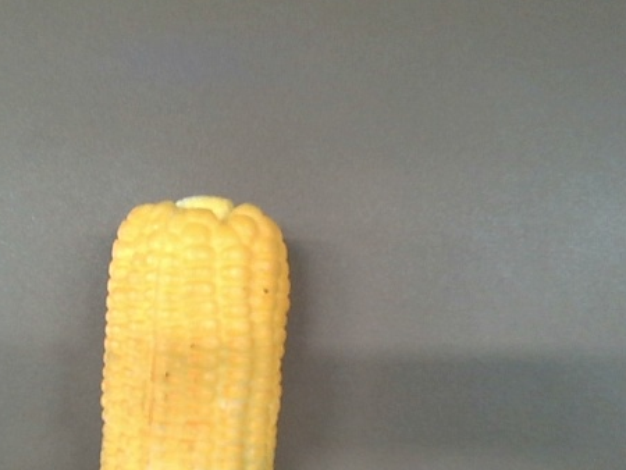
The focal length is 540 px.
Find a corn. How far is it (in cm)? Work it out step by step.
Pixel: (196, 314)
Edge pixels: (104, 418), (276, 429)
Apparent size = sqrt((276 - 104)**2 + (429 - 418)**2) = 172 px
Real size ~ 4.6 cm
Distance = focal length * real size / apparent size = 540 * 4.6 / 172 = 14.4 cm
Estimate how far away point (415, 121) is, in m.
0.17
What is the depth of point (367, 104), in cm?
17.4
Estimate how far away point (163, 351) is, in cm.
13.3
